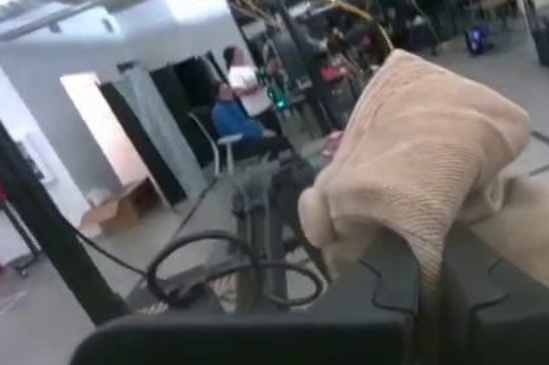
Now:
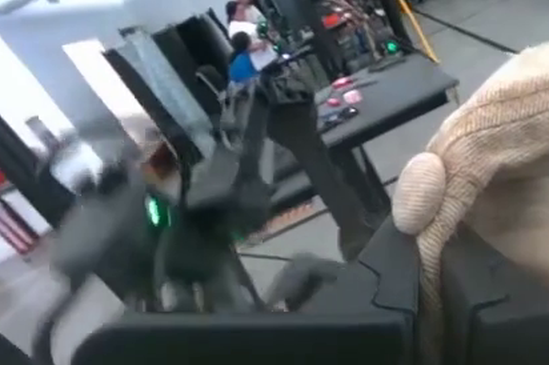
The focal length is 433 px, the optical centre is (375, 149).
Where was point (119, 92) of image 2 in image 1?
[109, 125]
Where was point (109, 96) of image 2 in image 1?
[99, 129]
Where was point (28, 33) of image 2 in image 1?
[28, 61]
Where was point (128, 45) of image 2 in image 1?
[125, 80]
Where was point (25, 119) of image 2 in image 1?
hidden
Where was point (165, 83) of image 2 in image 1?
[157, 119]
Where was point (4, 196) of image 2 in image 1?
out of view
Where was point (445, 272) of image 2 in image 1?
on the gripper
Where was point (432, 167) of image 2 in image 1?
moved
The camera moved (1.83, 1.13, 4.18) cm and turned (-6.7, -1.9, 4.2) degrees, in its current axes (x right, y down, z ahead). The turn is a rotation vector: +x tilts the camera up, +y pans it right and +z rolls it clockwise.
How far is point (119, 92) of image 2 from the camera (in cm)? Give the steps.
In image 1: (109, 125)
Lens distortion: small
With the camera's turn undone = (109, 125) rotated by (6.7, 1.9, -4.2) degrees = (123, 94)
Shift in x = 123 - 119 = 4 px, too small to triangulate
Depth ≈ 505.8 cm
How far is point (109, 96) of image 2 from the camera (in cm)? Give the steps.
In image 1: (99, 129)
Lens distortion: small
With the camera's turn undone = (99, 129) rotated by (6.7, 1.9, -4.2) degrees = (114, 98)
Shift in x = 114 - 109 = 5 px, too small to triangulate
Depth ≈ 504.0 cm
